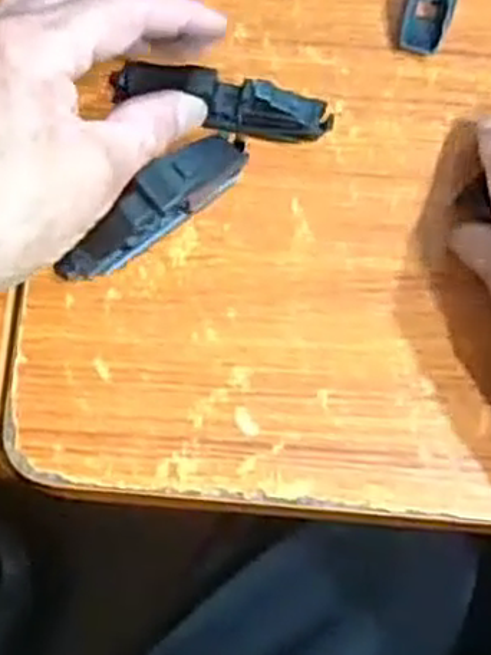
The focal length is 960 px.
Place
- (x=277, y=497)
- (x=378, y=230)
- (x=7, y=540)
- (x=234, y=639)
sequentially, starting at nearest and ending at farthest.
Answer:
(x=277, y=497) → (x=378, y=230) → (x=234, y=639) → (x=7, y=540)

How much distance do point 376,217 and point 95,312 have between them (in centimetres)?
11.0

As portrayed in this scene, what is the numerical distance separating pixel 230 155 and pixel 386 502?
5.18 inches

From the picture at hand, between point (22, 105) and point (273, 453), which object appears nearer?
point (22, 105)

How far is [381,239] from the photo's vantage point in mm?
361

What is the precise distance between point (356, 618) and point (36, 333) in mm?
192

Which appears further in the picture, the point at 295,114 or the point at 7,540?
the point at 7,540

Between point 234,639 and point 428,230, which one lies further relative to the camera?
point 234,639

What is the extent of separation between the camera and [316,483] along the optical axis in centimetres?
33.2

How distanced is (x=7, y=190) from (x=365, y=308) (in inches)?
5.36

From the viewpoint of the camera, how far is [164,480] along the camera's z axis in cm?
32.7

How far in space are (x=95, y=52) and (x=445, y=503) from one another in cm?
18.9

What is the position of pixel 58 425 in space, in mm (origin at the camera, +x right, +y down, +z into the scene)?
(-63, 33, 327)

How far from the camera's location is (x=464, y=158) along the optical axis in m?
0.37

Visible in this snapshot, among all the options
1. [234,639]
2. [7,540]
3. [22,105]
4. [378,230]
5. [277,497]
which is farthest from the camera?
[7,540]

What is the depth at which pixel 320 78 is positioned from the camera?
37.8 centimetres

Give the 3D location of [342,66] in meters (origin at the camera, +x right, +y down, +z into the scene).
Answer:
(0.039, -0.103, 0.380)

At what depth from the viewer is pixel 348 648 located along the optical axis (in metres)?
0.42

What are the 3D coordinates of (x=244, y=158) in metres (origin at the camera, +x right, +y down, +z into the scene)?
(0.000, -0.062, 0.352)

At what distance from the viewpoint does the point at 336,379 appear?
1.130 feet

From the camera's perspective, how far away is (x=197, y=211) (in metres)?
0.35

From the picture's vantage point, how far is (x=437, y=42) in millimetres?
386
